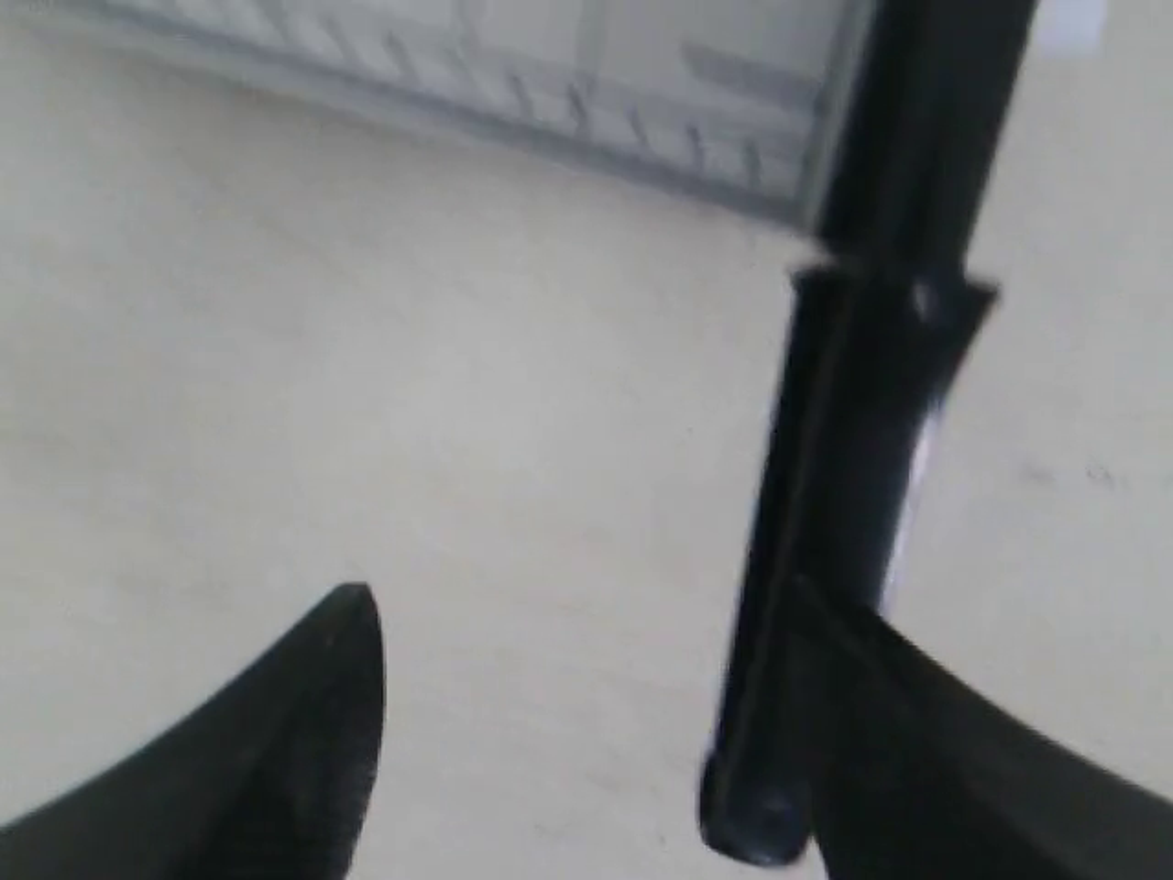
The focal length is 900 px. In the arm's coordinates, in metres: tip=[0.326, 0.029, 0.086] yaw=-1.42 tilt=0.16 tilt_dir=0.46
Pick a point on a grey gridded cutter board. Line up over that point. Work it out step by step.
Grey gridded cutter board: pixel (706, 99)
Where the gripper would land: (595, 453)
Error right in the image: about 0.018 m
Error up in the image: about 0.075 m
Image right, in the arm's axes = (cos(yaw), sin(yaw)) = (cos(-1.42), sin(-1.42)) = (0.150, -0.989)
Image up, in the arm's axes = (-sin(yaw), cos(yaw)) = (0.989, 0.150)
Move = error right * image right + error up * image up = 0.018 * (0.150, -0.989) + 0.075 * (0.989, 0.150) = (0.077, -0.007) m
Target = tip + move = (0.326, 0.029) + (0.077, -0.007) = (0.403, 0.022) m
Distance to move = sqrt(0.077^2 + (-0.007)^2) = 0.077 m
Lined up already (within 0.02 m)? 0.077 >= 0.02, so no
